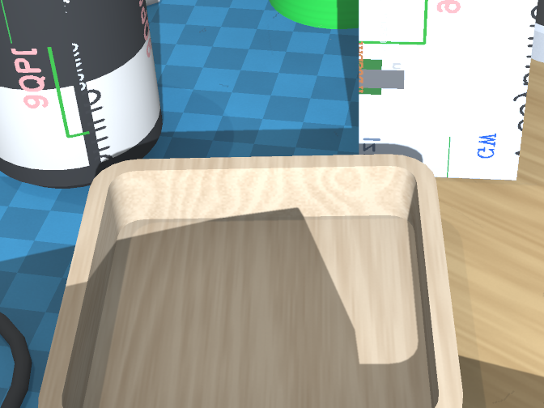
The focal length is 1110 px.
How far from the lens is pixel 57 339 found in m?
0.35

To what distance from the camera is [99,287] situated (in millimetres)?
391

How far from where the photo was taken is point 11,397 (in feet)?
1.19

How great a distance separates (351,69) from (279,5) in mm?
61

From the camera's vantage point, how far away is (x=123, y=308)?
39.5 cm

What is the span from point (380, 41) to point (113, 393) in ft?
0.52

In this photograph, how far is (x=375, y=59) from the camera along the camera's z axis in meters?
0.41

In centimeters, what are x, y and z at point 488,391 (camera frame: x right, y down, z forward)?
(7.1, 6.1, 36.3)

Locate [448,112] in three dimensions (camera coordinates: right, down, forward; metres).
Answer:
(0.067, -0.035, 0.424)

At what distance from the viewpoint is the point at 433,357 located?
34.5 centimetres

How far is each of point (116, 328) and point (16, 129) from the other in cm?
9.4

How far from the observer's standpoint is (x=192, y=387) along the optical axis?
366 millimetres

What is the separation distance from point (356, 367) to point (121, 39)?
0.15 m

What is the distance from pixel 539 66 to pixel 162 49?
175 mm

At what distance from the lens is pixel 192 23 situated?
546 millimetres

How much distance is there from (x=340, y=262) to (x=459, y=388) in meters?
0.09

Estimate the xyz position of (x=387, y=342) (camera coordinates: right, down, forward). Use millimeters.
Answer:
(39, 47, 377)

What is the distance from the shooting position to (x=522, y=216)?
1.400ft
